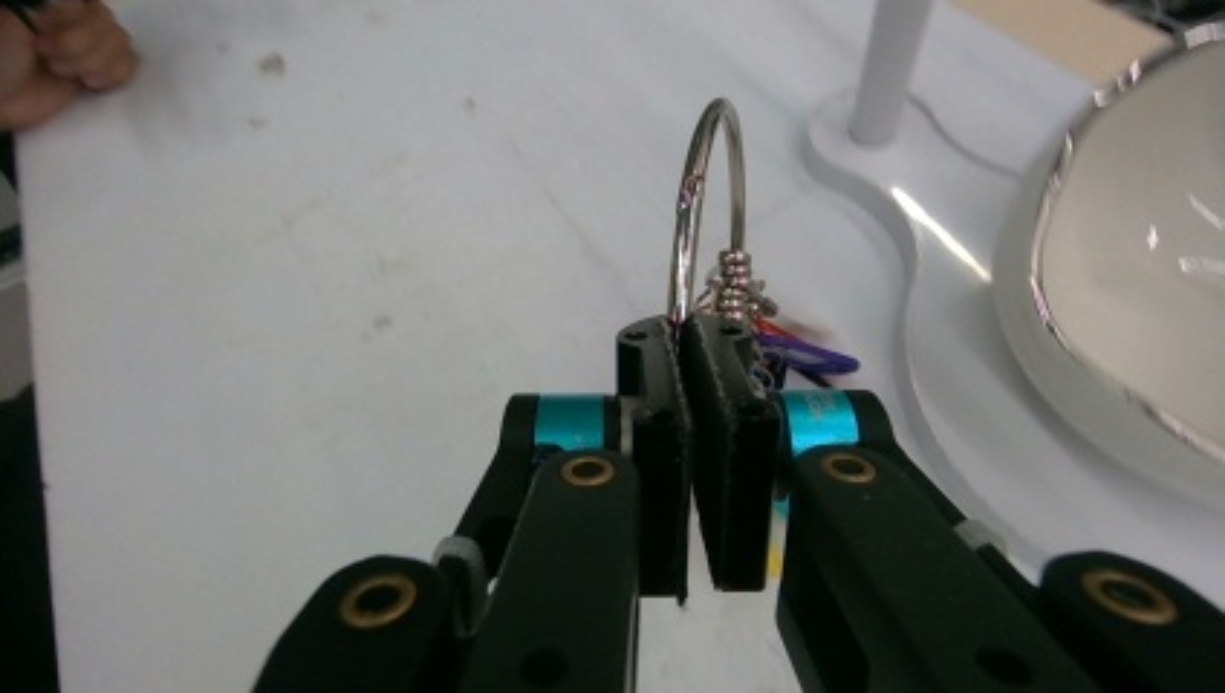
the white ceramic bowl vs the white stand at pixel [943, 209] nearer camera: the white ceramic bowl
